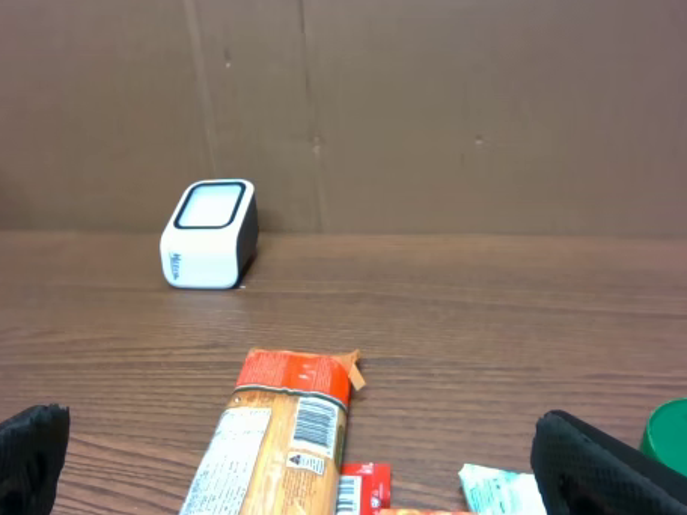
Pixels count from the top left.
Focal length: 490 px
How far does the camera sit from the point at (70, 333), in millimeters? 469 mm
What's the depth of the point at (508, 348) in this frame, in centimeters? 41.1 cm
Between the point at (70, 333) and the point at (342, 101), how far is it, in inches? 15.5 in
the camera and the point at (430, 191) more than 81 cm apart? no
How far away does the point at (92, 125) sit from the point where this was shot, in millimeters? 657 mm
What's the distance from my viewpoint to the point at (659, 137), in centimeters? 53.4 cm
